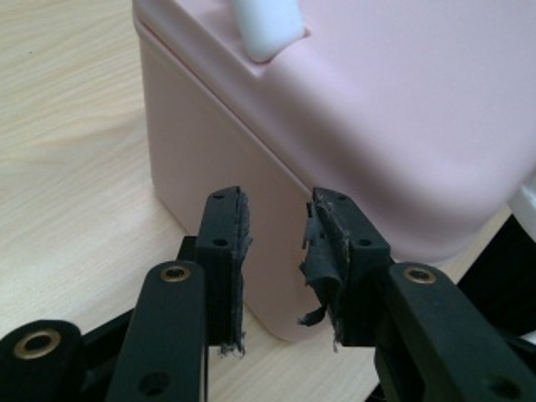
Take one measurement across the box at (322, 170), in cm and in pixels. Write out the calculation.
Physical size ≈ 17.8 cm
Edge pixels: (153, 170), (535, 170)
Size in the image = 535 - 153 = 382 px
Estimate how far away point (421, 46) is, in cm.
11.8
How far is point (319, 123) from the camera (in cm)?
10.2
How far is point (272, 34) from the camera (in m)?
0.103
